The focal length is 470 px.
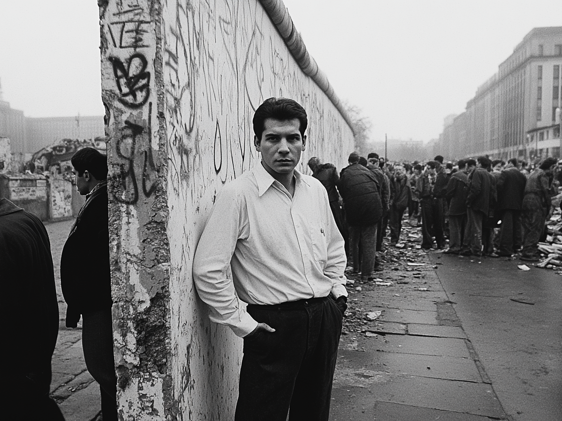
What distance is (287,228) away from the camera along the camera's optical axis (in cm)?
215

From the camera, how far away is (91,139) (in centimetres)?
3209

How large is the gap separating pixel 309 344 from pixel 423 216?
9.75 metres

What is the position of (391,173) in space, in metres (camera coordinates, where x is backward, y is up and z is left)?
(-15.68, 1.25, -3.68)

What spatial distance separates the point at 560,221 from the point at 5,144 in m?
24.1

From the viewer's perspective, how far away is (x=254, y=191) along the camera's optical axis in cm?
213

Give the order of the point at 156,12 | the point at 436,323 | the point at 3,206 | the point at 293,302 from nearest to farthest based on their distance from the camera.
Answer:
the point at 156,12 → the point at 293,302 → the point at 3,206 → the point at 436,323

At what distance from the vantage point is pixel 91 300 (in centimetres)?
232

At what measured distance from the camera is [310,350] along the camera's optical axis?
214cm

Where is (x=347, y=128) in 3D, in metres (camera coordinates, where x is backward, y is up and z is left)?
(-16.40, 2.89, -2.32)

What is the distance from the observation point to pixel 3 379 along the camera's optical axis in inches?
90.9

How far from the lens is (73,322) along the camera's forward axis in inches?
97.1

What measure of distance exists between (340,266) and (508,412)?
83.1 inches

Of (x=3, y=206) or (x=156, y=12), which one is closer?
(x=156, y=12)

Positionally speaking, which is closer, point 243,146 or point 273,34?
point 243,146

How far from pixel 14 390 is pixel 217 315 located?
3.98 feet

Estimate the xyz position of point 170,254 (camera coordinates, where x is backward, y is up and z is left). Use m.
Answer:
(-1.79, -0.17, 0.42)

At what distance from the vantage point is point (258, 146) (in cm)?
230

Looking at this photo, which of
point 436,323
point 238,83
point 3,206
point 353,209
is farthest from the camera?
point 353,209

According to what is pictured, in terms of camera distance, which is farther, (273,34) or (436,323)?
(436,323)

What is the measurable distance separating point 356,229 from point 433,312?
2.20 m

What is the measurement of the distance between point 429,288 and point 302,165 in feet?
9.62

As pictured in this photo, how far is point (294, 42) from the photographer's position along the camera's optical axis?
501 centimetres
